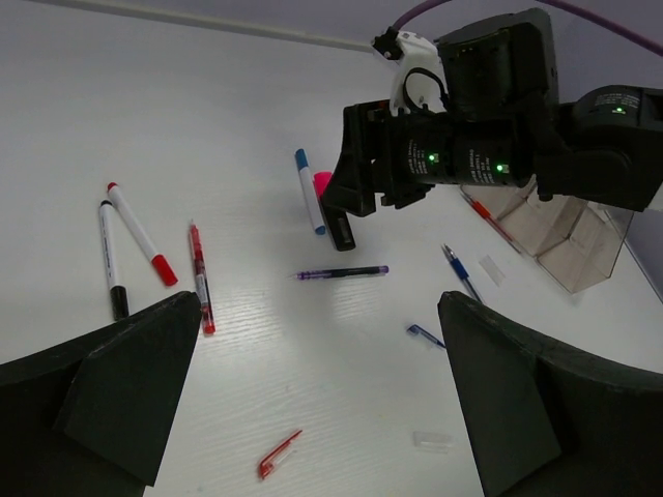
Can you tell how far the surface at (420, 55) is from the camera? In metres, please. 0.334
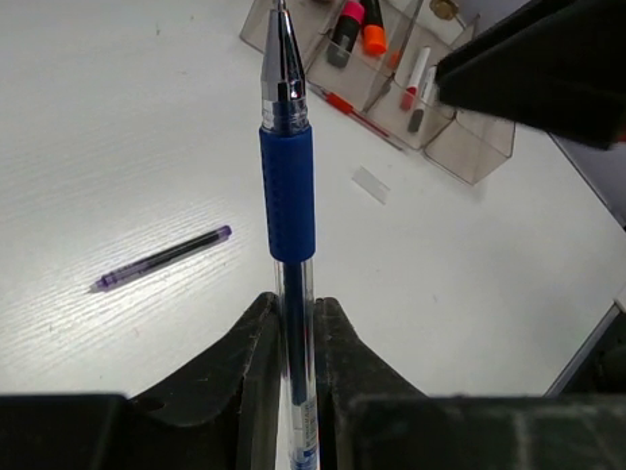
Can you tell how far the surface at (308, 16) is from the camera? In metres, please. 0.622
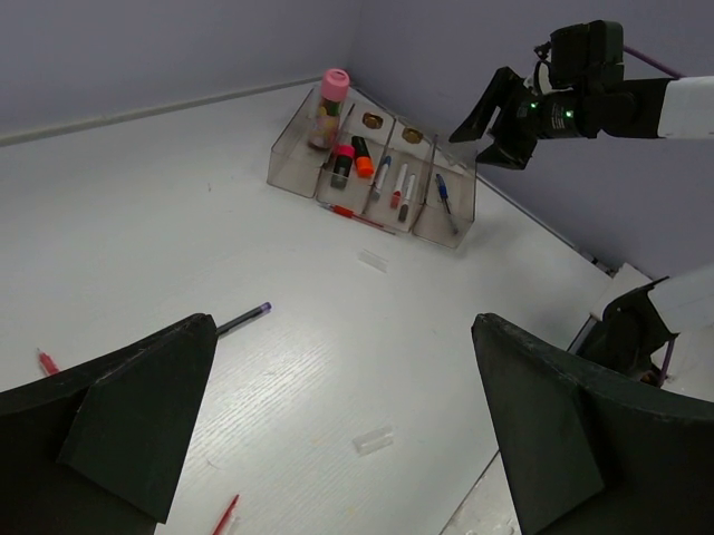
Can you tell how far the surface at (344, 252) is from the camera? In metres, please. 0.611
